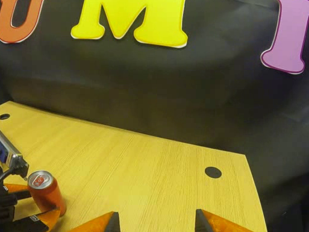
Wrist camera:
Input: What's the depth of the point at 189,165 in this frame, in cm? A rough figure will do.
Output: 57
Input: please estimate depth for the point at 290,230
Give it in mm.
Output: 526
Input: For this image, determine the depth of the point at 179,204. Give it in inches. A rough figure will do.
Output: 16
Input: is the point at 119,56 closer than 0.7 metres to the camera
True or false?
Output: true
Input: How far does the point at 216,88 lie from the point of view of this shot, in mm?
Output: 530
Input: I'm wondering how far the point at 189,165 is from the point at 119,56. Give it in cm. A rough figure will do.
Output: 43
